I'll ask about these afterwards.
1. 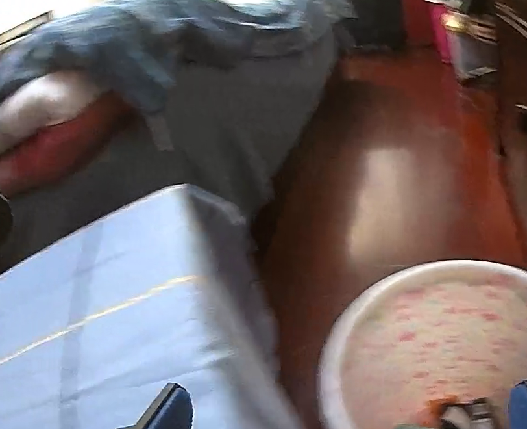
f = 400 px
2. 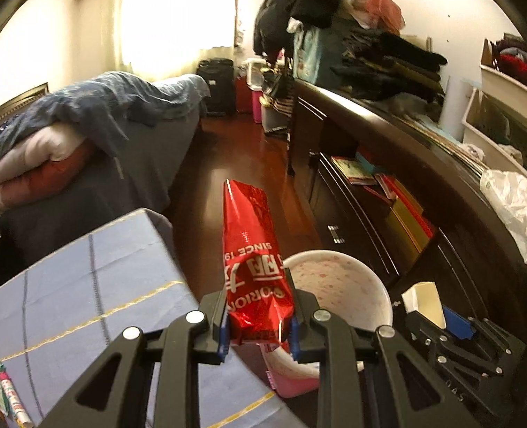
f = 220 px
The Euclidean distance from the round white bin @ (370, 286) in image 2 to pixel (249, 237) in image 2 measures 0.335 m.
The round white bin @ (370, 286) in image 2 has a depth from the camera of 0.333 m.
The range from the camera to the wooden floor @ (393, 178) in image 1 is 1.235 m.
